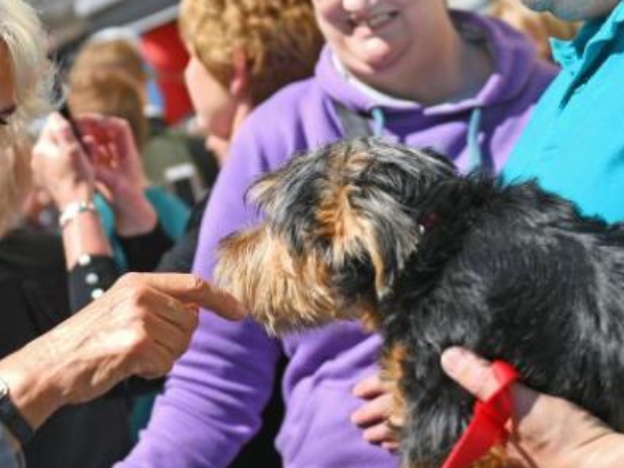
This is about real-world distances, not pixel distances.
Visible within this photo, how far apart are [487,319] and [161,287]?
492mm

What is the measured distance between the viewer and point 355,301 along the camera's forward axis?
212 cm

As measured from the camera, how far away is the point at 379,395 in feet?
6.97

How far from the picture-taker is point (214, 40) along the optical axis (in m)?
3.80

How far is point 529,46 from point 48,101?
1.22 metres

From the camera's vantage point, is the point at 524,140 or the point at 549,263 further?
the point at 524,140

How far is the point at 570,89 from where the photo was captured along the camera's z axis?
77.3 inches

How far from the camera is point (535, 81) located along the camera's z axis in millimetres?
3177

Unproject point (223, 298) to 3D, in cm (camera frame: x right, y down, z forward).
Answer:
(-14, 10, 212)

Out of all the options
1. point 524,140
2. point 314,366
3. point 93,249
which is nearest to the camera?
point 524,140

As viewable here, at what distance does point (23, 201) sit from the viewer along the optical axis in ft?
13.7

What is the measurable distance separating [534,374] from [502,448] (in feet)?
0.33

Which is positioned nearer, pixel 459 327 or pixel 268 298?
pixel 459 327

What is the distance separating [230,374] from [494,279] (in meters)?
1.27

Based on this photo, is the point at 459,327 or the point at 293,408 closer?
the point at 459,327

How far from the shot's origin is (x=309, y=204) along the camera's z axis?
7.30 feet

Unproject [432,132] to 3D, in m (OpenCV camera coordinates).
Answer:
(0.27, -0.23, 3.03)

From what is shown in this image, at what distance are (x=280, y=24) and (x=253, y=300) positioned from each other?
159cm

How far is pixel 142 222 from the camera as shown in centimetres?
422

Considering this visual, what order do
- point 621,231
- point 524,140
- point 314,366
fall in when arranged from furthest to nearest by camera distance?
point 314,366, point 524,140, point 621,231

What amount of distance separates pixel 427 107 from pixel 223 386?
79 centimetres

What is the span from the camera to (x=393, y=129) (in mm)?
3026

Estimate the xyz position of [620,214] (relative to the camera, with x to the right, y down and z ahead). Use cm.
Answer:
(40, -3, 175)
